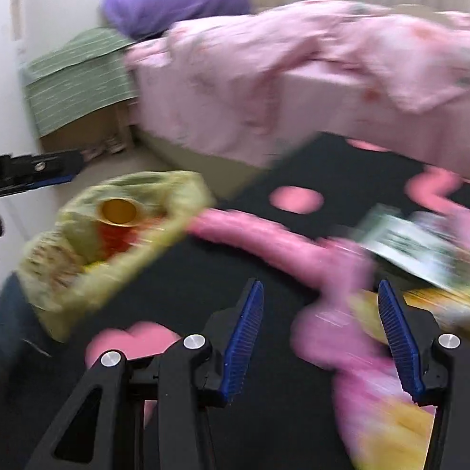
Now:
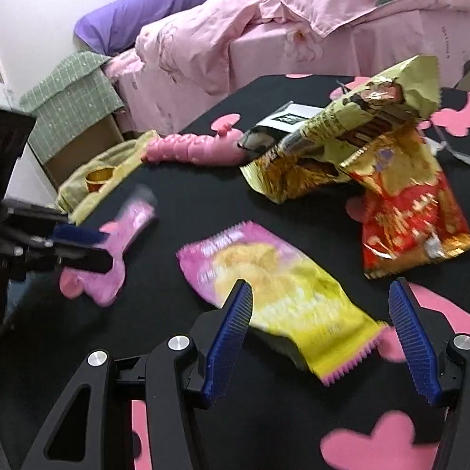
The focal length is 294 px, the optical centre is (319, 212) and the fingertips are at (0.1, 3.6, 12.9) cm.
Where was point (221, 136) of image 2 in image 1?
[310, 242]
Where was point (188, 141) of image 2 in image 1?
[268, 233]
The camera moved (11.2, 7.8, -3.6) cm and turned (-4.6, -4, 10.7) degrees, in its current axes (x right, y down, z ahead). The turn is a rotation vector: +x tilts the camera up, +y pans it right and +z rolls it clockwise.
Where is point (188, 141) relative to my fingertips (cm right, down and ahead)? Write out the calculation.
In image 1: (268, 233)
Lens distortion: too large to triangulate
Estimated depth ~ 27.2 cm
Right of the camera ~ -13.4 cm
Down from the camera ~ -7.3 cm
Offset = (right, down, depth) - fingertips = (-13.4, -7.3, 27.2) - (0.1, 3.6, 12.9) = (-13.5, -10.9, 14.3) cm
Between the fingers? no
